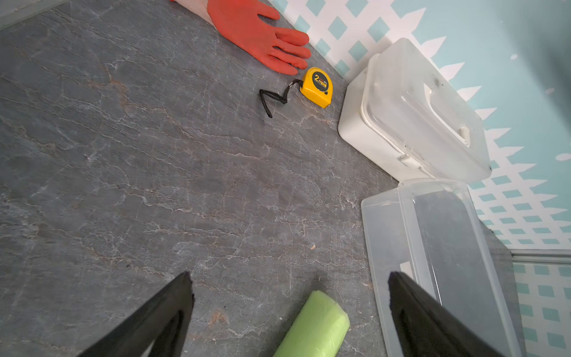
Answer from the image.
So how far away from us is the pale green roll at pixel 314,337 in this picture, in inches?
8.4
Depth of the orange glove at pixel 238,24 from the viewer, in inches?
12.2
What's the range from the camera to the yellow tape measure at pixel 316,86, in inches?
13.5
What translation, sideways and vertical only, points the jaws at the orange glove at pixel 238,24, in inches?
left by 3.0, up by 5.6
